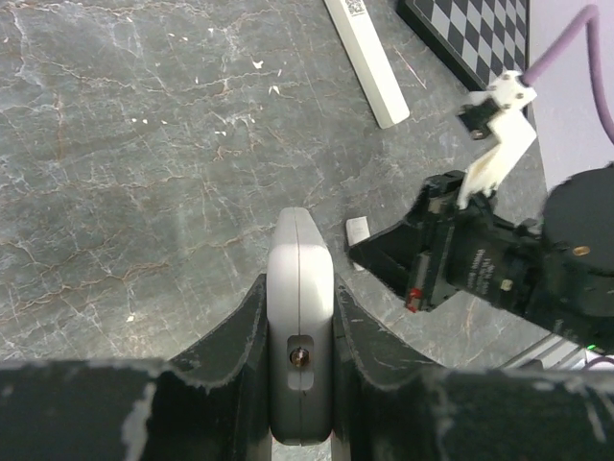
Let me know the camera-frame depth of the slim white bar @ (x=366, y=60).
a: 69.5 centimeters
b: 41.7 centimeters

b

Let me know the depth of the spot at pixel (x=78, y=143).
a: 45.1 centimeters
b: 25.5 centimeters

b

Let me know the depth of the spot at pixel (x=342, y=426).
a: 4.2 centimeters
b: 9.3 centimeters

b

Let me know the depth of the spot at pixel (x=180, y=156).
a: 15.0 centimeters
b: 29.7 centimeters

b

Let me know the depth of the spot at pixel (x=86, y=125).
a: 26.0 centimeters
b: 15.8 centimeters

a

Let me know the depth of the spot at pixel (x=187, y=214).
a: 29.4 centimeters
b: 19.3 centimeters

a

